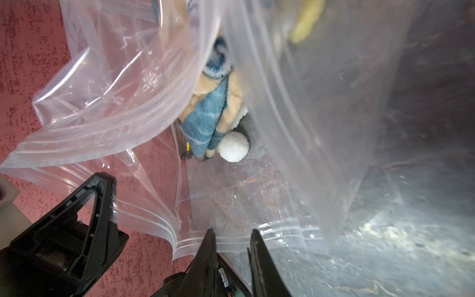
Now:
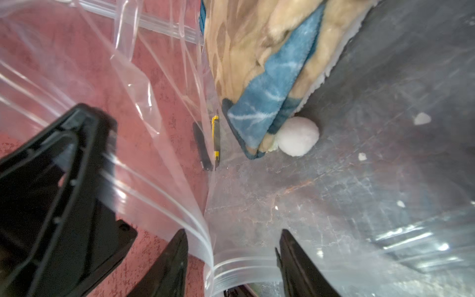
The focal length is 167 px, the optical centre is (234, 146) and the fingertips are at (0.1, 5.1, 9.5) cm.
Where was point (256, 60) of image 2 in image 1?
[190, 101]
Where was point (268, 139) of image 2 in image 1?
[210, 152]
